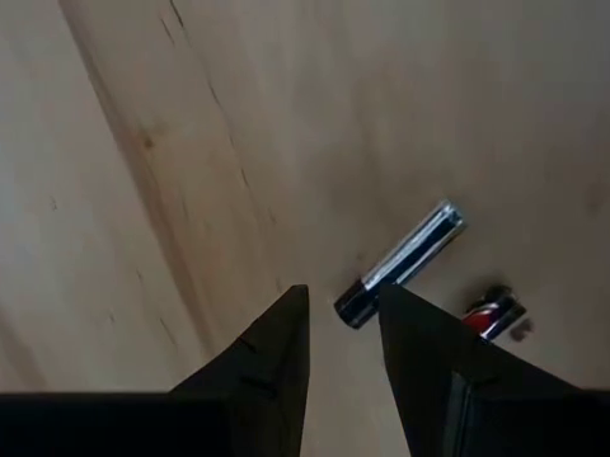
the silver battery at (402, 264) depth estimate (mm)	115
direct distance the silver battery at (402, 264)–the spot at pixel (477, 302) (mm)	24
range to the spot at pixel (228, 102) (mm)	113
